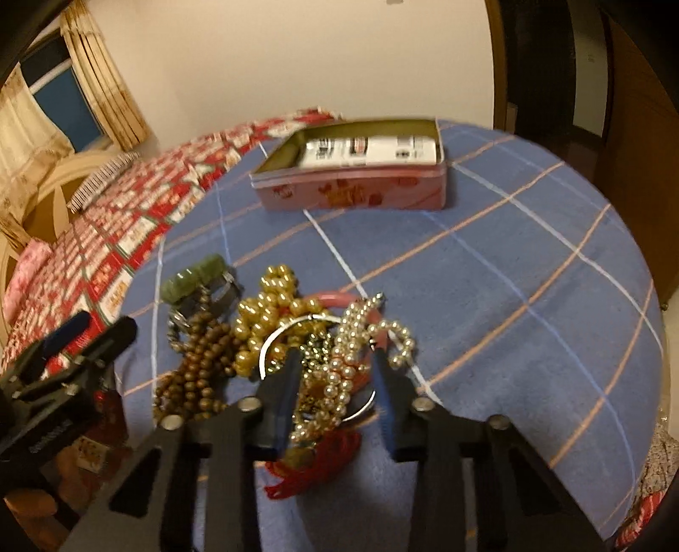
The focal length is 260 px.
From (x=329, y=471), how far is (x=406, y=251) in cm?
16.2

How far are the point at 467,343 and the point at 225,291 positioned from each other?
180mm

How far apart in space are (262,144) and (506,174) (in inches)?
15.33

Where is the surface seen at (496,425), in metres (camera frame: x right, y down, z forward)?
(0.052, 0.042, 0.061)

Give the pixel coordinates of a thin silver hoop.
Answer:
(269, 342)

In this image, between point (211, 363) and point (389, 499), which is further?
point (211, 363)

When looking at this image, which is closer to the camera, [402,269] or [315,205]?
[402,269]

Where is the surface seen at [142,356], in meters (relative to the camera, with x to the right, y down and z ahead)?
(-0.172, 0.061, 0.185)

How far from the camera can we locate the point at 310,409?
0.124 m

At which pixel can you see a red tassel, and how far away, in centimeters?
(317, 465), 10.5 centimeters

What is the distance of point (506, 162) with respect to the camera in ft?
0.779

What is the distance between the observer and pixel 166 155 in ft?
2.802

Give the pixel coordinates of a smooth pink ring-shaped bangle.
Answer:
(335, 297)

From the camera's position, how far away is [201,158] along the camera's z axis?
49.8cm

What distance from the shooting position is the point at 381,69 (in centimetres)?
97.0

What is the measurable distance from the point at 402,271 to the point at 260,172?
195 millimetres

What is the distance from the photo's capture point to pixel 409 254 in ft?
0.637

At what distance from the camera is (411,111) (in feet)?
3.678

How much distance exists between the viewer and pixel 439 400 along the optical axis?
4.87 inches

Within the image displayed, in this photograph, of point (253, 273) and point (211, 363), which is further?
point (253, 273)
